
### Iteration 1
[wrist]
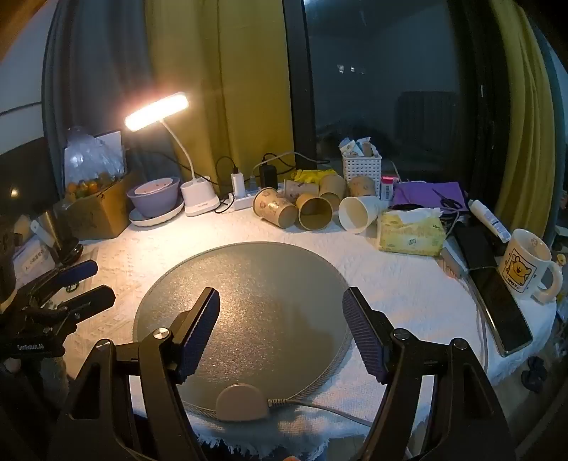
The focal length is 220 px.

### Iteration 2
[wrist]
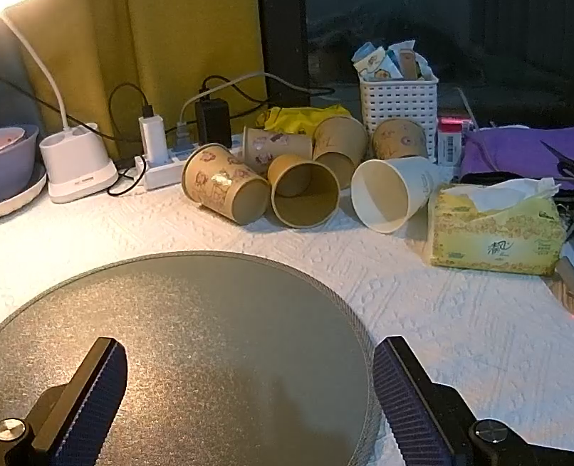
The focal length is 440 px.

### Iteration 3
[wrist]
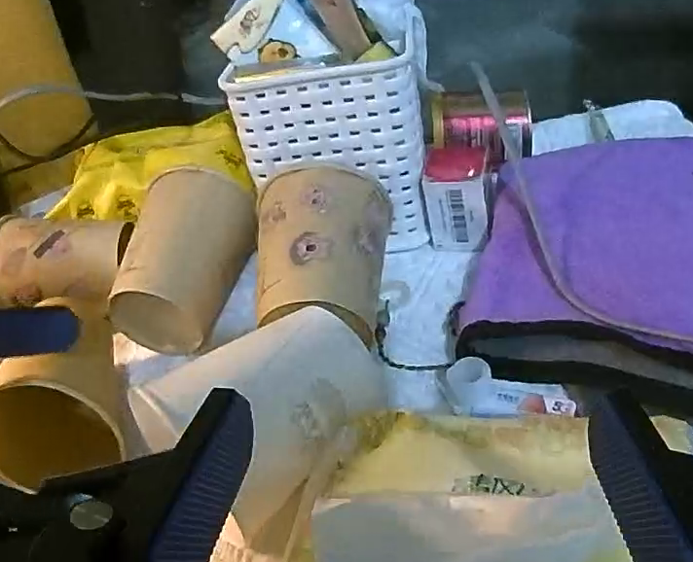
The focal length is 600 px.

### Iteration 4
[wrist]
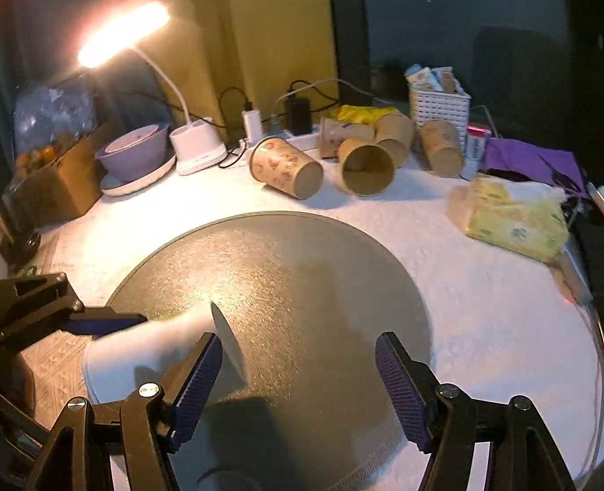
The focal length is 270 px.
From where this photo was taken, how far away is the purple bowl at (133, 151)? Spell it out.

forty centimetres

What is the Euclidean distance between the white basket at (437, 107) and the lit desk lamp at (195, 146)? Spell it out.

forty-four centimetres

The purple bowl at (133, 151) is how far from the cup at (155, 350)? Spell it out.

forty-three centimetres

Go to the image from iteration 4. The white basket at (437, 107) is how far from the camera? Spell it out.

thirty-six centimetres

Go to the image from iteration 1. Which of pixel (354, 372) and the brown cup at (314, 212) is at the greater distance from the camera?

the brown cup at (314, 212)

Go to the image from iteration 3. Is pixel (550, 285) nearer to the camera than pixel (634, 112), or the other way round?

pixel (550, 285)

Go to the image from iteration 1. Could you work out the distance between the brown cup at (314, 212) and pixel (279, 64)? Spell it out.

thirty-nine centimetres

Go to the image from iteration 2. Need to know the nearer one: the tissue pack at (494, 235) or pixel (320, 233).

the tissue pack at (494, 235)

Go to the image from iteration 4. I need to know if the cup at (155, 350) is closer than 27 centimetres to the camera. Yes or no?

yes

